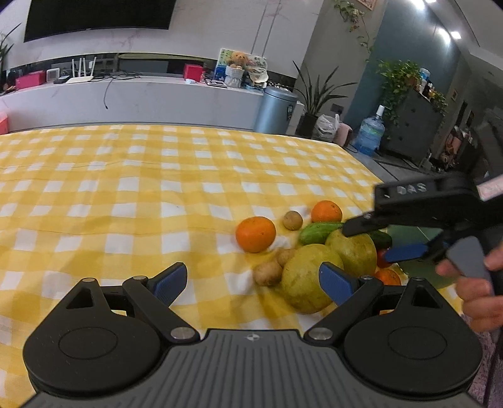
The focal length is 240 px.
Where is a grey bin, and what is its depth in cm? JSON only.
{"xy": [275, 110], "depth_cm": 156.6}
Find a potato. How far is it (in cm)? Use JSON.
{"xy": [268, 274], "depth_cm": 21.8}
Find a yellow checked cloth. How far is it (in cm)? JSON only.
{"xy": [132, 195], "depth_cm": 30.1}
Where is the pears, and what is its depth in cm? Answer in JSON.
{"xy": [355, 251], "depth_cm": 22.2}
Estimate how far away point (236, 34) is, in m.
1.478
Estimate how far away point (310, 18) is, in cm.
150.3
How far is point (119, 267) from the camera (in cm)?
20.7
